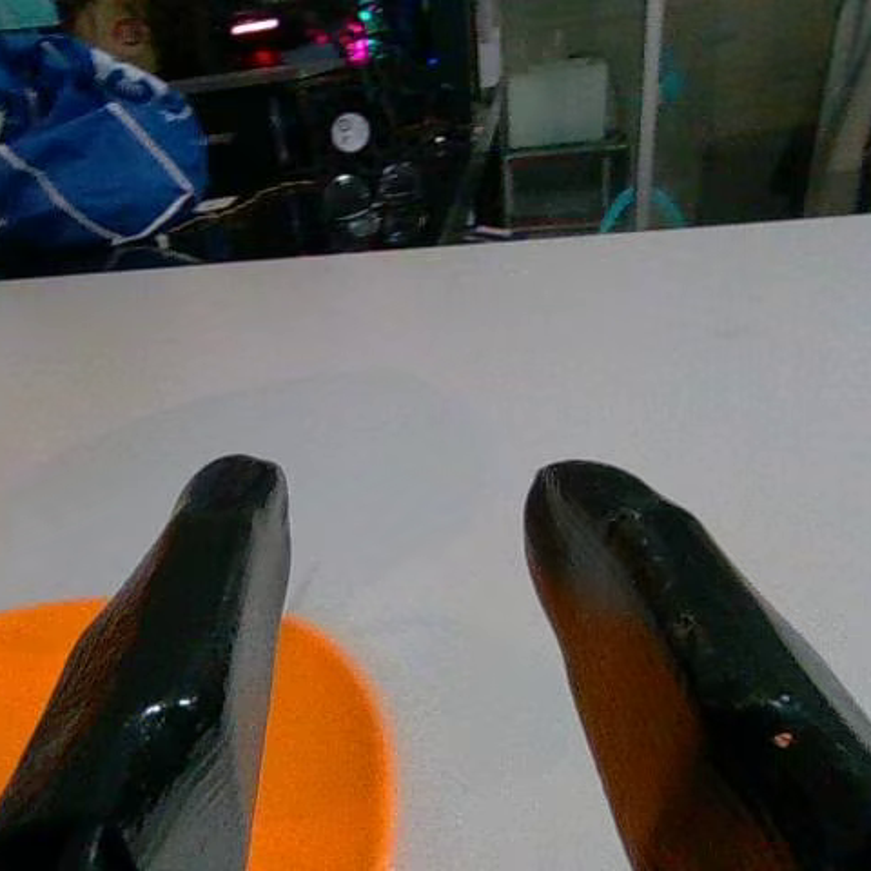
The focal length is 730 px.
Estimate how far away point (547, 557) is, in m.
0.10
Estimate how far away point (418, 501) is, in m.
0.30
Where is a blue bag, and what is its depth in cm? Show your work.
Pixel: (93, 162)
Opposite edges: (68, 245), (87, 48)
Size in pixels = sqrt((87 - 68)^2 + (245 - 48)^2) = 198 px
True size ≈ 21.2 cm
Depth = focal length * true size / size in pixels = 730 * 21.2 / 198 = 78.2 cm
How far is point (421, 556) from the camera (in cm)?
26.6
